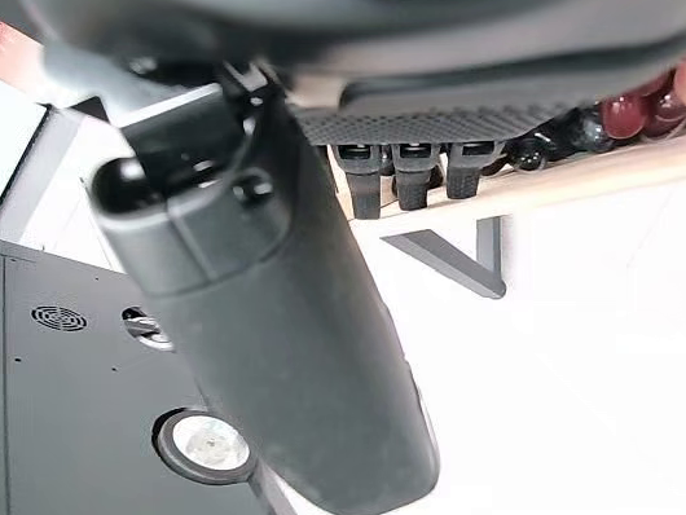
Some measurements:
1. please estimate depth for the surface at (457, 321)
Measure in inches. Roughly is fine. Return JSON.
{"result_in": 23}
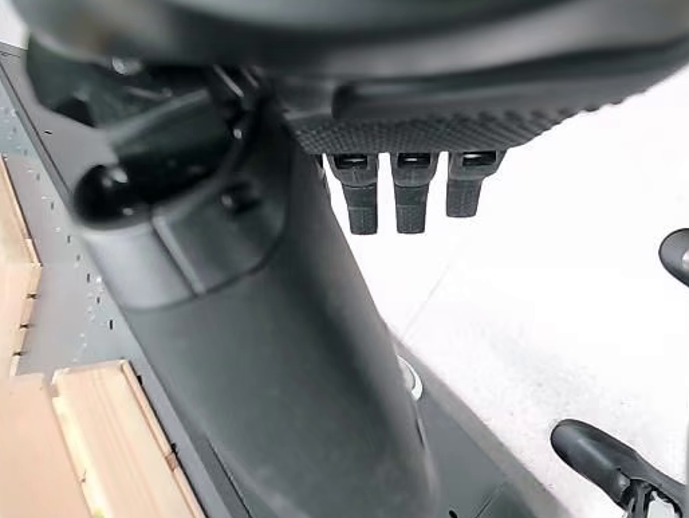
2. please estimate depth for the surface at (556, 286)
Measure in inches. Roughly is fine. Return JSON.
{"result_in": 22}
